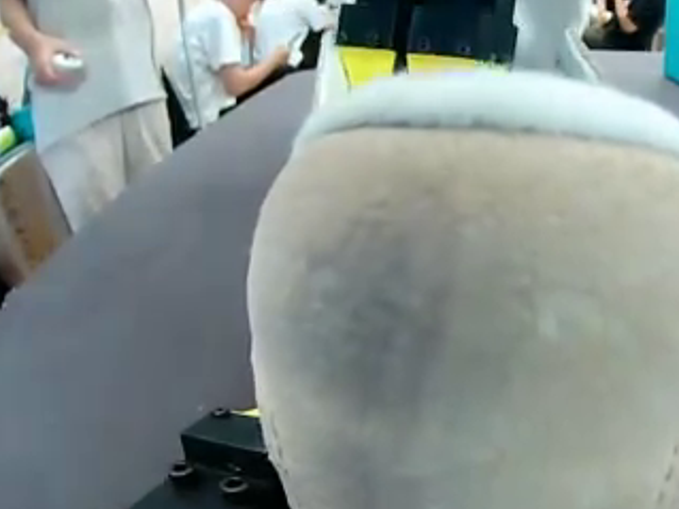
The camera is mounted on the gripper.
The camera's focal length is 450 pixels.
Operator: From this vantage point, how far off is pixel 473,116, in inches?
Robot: 1.9
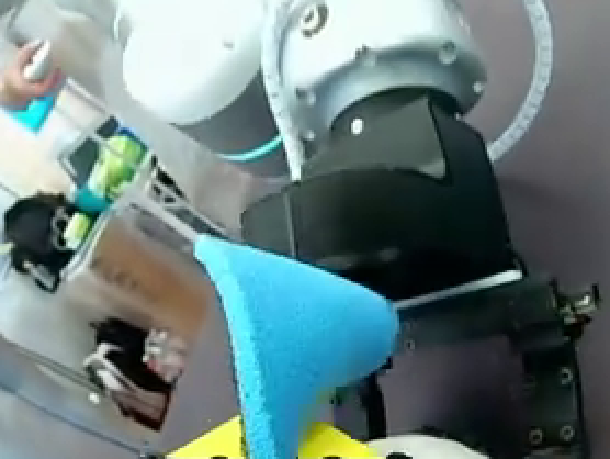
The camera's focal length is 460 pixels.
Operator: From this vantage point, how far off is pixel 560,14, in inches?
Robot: 13.6
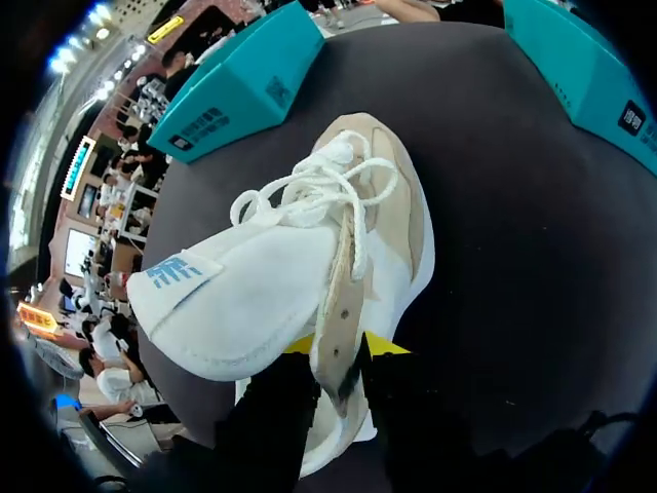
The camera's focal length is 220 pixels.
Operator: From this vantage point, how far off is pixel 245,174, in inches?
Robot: 11.3
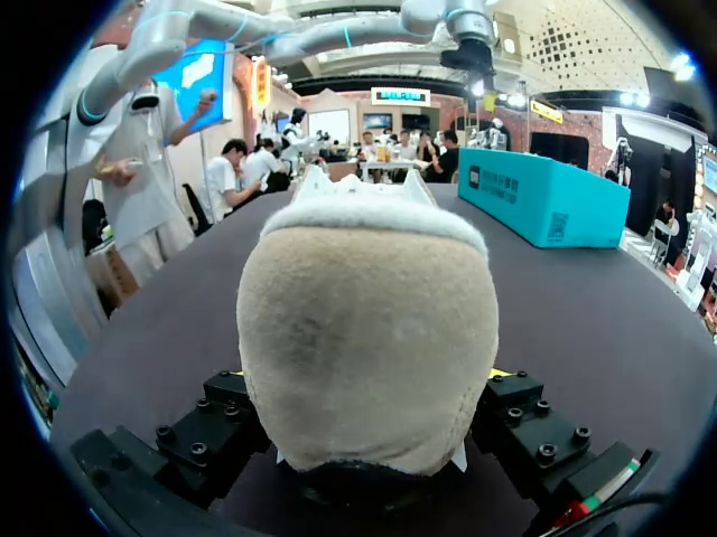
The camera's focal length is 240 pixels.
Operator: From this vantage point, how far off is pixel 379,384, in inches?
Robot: 1.9
